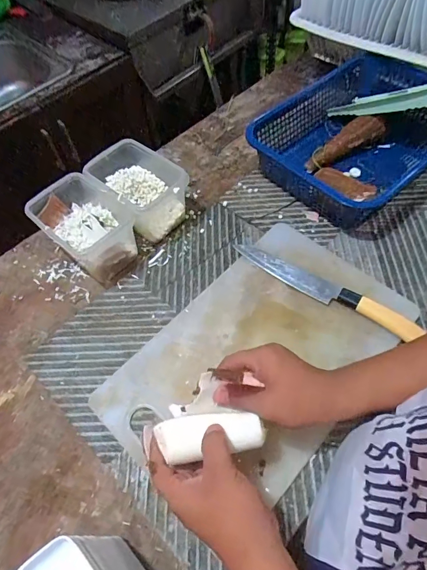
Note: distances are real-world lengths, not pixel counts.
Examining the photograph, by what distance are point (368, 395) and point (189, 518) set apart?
19.9 centimetres

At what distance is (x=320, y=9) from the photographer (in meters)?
0.841

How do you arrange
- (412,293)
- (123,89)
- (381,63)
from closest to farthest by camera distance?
(412,293) → (381,63) → (123,89)

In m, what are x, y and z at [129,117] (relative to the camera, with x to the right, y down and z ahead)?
(-0.273, -0.544, 1.228)

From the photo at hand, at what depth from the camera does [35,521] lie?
0.431 m

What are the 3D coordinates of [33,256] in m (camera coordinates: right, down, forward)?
(-0.303, -0.048, 0.635)

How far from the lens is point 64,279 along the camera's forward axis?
603mm

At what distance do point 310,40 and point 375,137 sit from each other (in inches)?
12.08

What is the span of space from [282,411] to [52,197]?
0.461m

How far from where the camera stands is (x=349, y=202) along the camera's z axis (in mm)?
543

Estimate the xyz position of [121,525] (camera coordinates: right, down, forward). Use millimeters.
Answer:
(-103, 269, 424)

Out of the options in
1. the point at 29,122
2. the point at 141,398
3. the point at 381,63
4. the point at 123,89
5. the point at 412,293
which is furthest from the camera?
the point at 123,89

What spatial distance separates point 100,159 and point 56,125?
23.36 inches

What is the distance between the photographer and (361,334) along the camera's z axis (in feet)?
1.650

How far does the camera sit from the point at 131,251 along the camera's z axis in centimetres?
60.1

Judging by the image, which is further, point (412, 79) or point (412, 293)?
point (412, 79)

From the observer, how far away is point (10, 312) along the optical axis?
1.894 feet

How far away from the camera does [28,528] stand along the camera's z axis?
42.7 centimetres

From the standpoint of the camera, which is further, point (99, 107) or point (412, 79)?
point (99, 107)

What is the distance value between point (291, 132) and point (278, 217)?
0.178m

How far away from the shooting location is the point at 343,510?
1.048 ft

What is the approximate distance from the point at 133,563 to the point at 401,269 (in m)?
0.500

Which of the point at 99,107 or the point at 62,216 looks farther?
the point at 99,107
